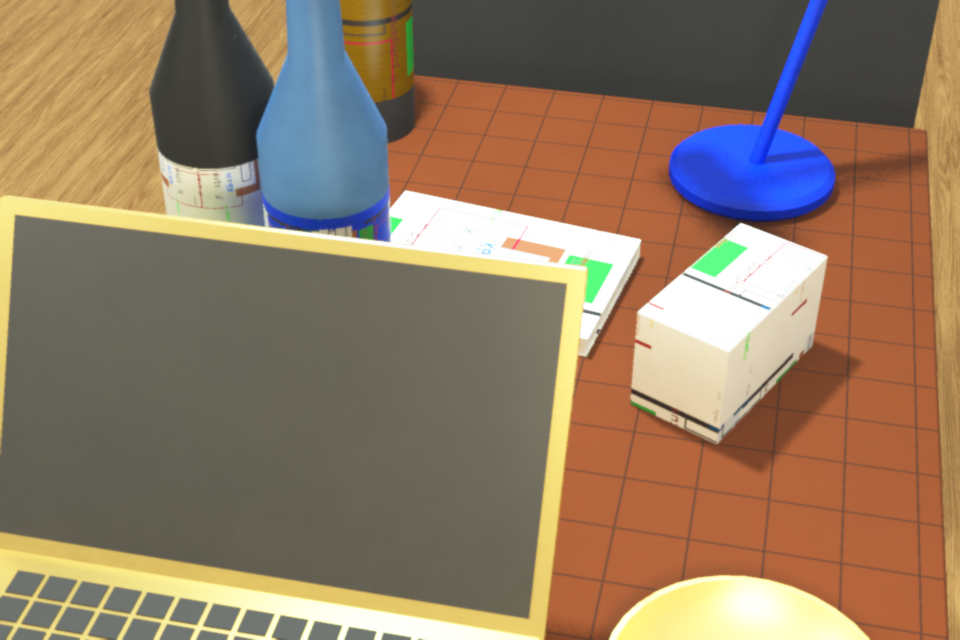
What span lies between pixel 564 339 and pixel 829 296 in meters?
0.358

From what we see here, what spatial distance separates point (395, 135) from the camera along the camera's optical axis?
121.5cm

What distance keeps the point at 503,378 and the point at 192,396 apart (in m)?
0.171

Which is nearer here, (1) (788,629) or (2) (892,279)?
(1) (788,629)

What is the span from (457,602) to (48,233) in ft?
0.978

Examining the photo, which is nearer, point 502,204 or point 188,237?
point 188,237

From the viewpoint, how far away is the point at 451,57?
1.523 m

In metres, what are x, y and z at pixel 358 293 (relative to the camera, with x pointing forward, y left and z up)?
(0.767, 0.064, 0.014)

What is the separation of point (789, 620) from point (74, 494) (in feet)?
1.299

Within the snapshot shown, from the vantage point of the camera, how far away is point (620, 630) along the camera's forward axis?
75.5 cm

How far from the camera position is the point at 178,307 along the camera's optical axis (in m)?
0.786

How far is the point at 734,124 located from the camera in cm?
124.2

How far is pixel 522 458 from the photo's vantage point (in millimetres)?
762

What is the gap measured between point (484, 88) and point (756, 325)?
483 millimetres

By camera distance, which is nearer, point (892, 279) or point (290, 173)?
point (290, 173)

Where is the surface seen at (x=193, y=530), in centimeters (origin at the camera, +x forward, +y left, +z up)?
(80.0, 15.7, -11.5)

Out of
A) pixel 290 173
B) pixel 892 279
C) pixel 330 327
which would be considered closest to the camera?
pixel 330 327

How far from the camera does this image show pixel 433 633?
0.775 meters

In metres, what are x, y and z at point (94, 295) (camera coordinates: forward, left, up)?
(0.794, 0.210, 0.013)

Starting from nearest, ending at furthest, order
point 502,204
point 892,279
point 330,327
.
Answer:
point 330,327 < point 892,279 < point 502,204

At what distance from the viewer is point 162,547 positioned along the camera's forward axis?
80.5 centimetres

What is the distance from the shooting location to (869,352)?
990mm

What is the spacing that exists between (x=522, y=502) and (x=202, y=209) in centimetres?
29.2
